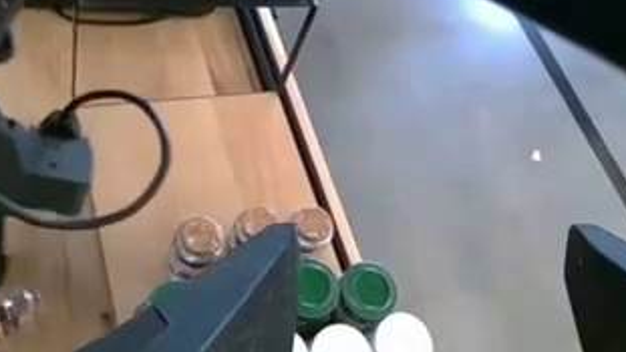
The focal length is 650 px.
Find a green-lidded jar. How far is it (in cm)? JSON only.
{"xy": [369, 288], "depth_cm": 48.0}
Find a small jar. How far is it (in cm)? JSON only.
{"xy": [198, 236], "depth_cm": 50.3}
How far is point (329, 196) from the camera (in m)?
0.677
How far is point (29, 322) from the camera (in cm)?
52.0
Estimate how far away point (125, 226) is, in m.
0.547
